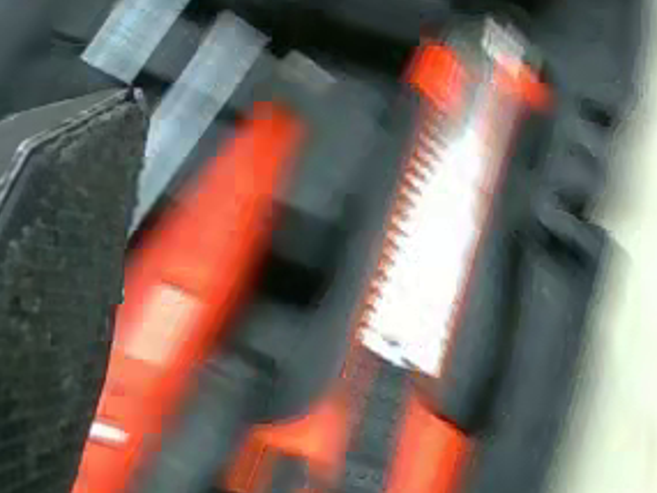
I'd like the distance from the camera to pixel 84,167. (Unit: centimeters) approx. 8.2 cm
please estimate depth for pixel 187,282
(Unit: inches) approx. 7.2 in
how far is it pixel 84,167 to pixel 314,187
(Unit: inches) approx. 4.7 in
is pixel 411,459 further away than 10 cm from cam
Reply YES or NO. YES
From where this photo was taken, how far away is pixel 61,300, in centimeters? approx. 7.6 cm
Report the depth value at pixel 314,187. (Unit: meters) approx. 0.200 m
